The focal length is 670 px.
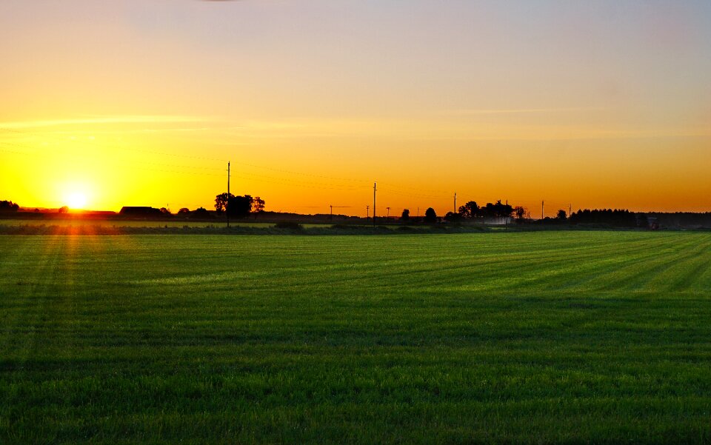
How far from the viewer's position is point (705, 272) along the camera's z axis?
32.1m

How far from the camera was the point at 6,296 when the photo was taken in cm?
1892

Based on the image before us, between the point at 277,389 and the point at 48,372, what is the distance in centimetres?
349

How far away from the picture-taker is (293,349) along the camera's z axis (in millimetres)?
11609

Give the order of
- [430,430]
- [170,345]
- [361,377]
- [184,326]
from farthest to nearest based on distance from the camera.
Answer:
[184,326] → [170,345] → [361,377] → [430,430]

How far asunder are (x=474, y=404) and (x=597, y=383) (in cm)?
220

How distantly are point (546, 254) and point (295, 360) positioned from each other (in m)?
39.2

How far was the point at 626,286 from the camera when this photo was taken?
25.2 meters

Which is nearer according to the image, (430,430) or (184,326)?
(430,430)

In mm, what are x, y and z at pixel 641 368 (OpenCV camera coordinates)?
(4359, 2227, 10156)

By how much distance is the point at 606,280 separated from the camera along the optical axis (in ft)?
89.5

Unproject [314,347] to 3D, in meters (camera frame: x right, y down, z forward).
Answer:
(-0.73, 2.22, 11.77)

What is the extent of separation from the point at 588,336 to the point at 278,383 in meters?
7.28

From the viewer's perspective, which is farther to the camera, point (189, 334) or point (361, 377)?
point (189, 334)

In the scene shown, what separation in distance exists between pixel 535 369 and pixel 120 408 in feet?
19.3

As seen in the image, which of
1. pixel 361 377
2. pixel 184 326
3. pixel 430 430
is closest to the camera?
pixel 430 430

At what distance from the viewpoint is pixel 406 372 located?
9.73m

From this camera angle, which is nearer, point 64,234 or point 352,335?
point 352,335

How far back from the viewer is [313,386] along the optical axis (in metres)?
8.92

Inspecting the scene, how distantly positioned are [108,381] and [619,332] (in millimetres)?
10124

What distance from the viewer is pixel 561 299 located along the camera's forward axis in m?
19.8

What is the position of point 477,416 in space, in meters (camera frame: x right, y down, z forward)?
(1.40, 2.23, 7.66)

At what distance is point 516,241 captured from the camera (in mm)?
74750
